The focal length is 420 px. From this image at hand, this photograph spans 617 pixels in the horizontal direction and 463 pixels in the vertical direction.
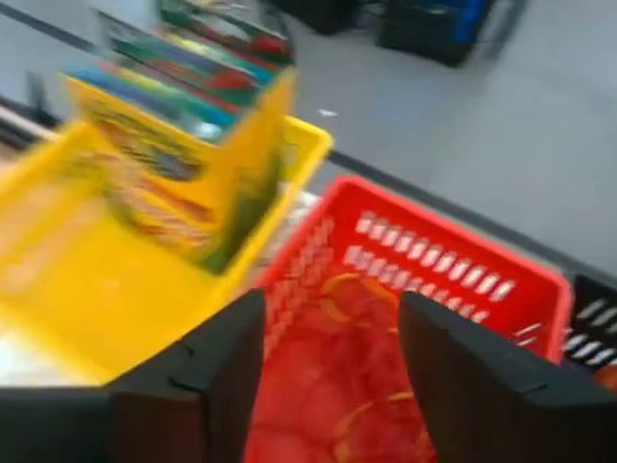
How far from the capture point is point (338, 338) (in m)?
0.210

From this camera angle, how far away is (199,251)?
20.5 centimetres

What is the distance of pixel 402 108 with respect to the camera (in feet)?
6.184

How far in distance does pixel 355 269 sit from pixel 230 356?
16.5 centimetres

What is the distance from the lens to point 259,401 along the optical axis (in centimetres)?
18.8

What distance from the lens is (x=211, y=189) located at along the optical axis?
16.3 centimetres

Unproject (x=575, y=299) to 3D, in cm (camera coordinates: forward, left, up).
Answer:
(19.1, -12.2, -3.1)

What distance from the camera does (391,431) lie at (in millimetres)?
188

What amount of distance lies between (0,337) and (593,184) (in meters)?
2.021

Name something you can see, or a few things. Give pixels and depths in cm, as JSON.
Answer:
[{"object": "red basket", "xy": [372, 335], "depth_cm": 21.3}]

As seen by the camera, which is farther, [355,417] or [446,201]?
[446,201]

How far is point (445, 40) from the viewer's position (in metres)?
2.057

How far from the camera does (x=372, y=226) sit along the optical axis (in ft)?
0.684

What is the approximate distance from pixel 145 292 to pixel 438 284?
0.149 metres

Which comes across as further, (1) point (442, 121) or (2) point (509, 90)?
(2) point (509, 90)

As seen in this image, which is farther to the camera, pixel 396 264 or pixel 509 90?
pixel 509 90

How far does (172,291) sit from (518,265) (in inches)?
6.50

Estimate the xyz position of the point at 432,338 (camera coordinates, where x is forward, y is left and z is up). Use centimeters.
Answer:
(8.5, -2.5, -2.2)
